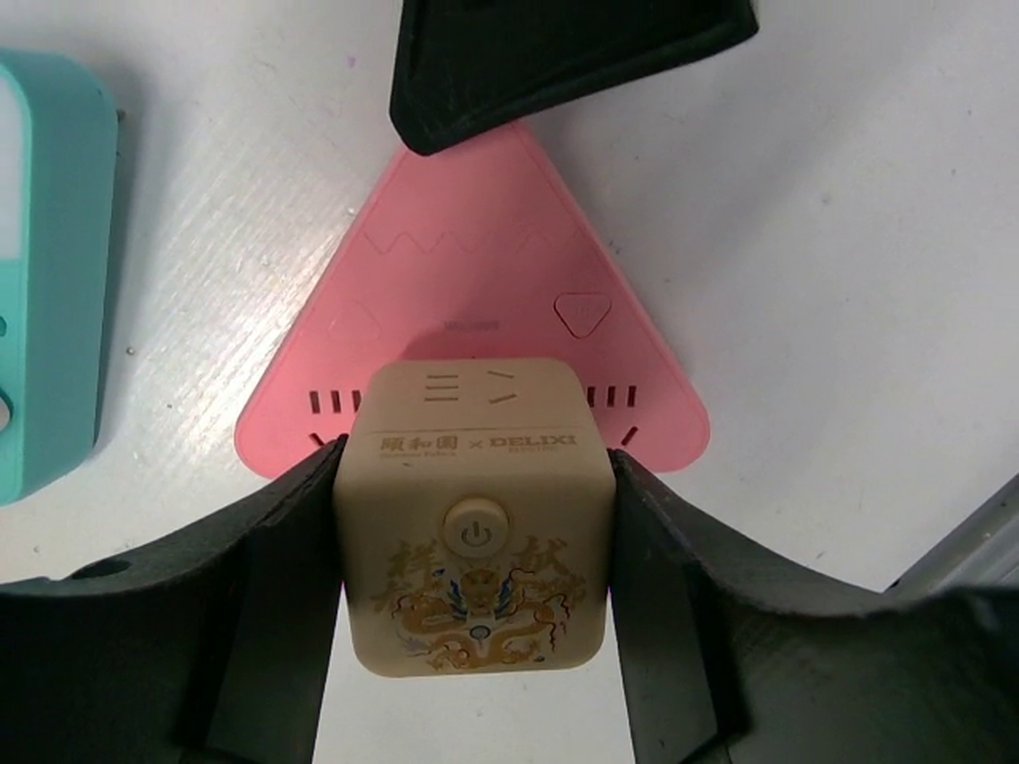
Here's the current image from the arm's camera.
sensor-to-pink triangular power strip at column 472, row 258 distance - 17 centimeters
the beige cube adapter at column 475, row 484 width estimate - 5 centimeters
